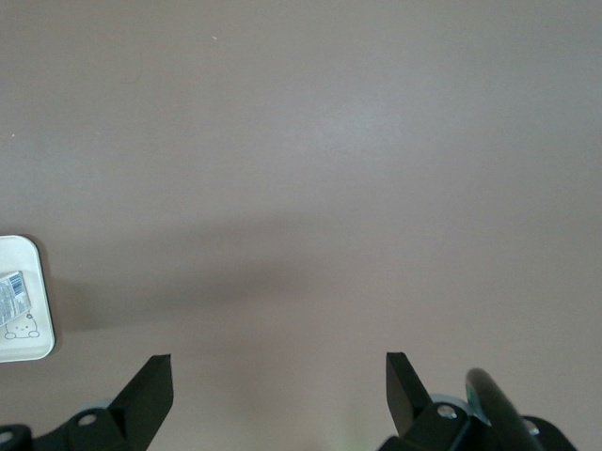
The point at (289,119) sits 576 mm from the camera.
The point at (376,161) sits 587 mm from the camera.
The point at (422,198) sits 597 mm from the camera.
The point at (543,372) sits 647 mm from the camera.
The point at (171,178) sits 592 mm from the camera.
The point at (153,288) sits 623 mm from the camera.
